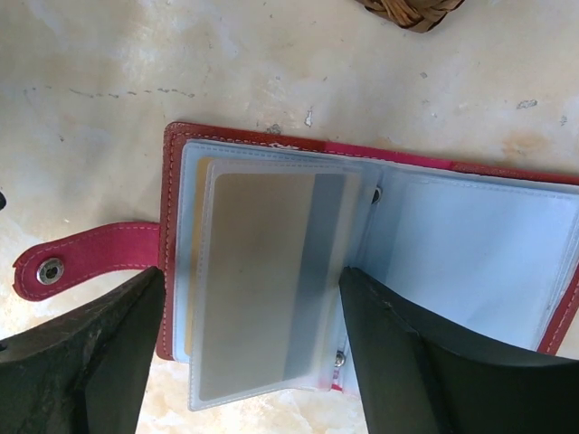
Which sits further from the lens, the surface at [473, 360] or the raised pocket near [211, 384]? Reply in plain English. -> the raised pocket near [211, 384]
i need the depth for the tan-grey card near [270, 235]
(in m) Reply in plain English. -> Depth: 0.136 metres.
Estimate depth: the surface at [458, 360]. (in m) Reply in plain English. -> 0.066 metres from the camera.
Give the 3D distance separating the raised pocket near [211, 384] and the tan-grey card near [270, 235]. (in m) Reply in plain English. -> Straight line: 0.062 metres.
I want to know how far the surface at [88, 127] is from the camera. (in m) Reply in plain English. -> Its depth is about 0.146 metres.
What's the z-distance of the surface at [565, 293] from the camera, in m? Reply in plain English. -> Somewhere near 0.145 metres.
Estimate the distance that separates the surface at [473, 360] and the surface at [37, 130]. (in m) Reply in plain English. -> About 0.165 metres, straight-line.
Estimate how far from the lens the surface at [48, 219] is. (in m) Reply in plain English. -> The surface at [48, 219] sits about 0.160 metres away.
